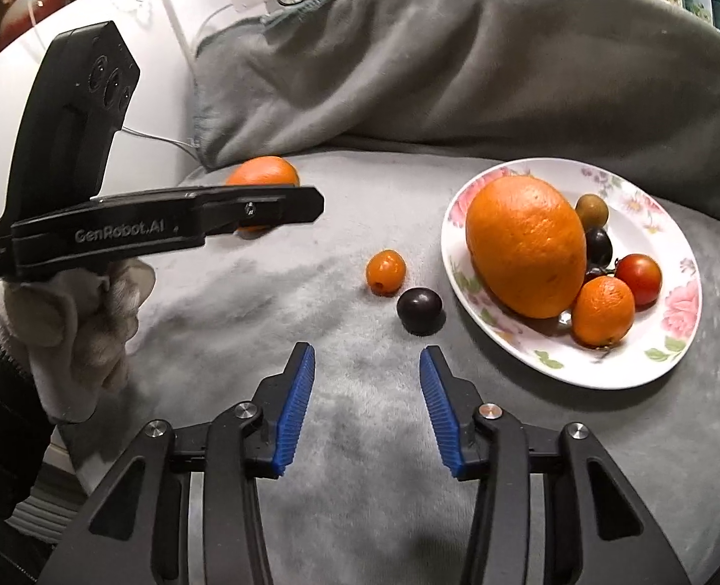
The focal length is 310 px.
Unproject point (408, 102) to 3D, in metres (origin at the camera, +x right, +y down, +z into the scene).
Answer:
(0.047, -0.181, 0.251)

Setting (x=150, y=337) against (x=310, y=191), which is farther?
(x=150, y=337)

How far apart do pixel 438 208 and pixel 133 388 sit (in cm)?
28.3

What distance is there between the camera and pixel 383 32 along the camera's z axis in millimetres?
208

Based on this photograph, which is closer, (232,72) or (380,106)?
(380,106)

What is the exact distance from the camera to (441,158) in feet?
0.892

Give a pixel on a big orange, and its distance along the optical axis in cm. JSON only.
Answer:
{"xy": [525, 245], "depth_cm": 11.2}

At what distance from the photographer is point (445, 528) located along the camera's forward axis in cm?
10.1

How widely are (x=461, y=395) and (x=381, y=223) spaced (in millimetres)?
171

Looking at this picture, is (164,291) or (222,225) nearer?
(222,225)

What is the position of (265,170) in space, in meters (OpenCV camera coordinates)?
(-0.082, -0.104, 0.240)

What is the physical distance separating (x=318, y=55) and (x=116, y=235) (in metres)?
0.278

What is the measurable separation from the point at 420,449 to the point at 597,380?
0.086m

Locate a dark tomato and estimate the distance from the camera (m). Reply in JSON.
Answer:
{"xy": [418, 310], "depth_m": 0.161}

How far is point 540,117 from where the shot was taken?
0.197 metres

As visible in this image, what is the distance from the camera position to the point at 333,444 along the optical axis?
139 mm

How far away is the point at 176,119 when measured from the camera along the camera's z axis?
1.193 ft

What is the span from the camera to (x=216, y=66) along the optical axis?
30.0cm

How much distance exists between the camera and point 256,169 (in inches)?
9.46
